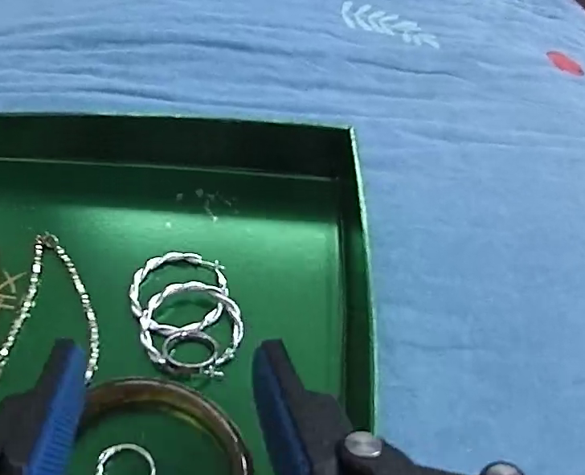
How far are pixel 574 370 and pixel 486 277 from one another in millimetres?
63

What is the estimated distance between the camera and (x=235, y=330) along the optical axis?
0.609 ft

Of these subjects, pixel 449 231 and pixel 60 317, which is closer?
pixel 60 317

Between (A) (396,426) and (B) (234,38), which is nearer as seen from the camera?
(A) (396,426)

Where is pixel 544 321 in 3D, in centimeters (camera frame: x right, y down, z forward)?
(12.0, 3.9, 20.7)

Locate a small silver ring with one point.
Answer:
(126, 470)

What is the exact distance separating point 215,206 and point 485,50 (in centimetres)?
29.8

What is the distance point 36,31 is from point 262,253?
30.2 cm

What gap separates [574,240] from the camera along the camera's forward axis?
24.3 centimetres

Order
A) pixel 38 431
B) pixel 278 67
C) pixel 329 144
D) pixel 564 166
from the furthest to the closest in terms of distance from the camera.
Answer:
pixel 278 67
pixel 564 166
pixel 329 144
pixel 38 431

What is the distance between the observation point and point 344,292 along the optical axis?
204 millimetres

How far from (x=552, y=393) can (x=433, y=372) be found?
0.058 meters

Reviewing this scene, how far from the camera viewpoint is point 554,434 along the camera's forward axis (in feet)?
0.561

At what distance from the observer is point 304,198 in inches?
9.41

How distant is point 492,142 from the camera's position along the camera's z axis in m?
0.293

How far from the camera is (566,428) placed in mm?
172

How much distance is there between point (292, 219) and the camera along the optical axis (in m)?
0.231

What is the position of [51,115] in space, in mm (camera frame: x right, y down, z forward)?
(-119, -62, 221)
